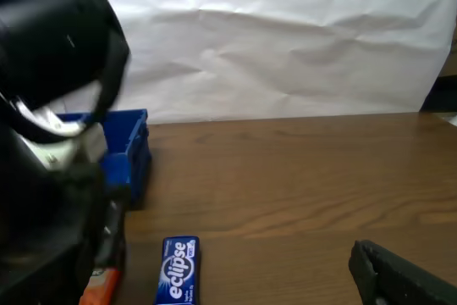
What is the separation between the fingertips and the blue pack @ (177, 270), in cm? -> 18.3 centimeters
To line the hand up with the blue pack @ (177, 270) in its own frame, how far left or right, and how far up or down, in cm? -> left: 4.6 centimeters and down: 14.4 centimeters
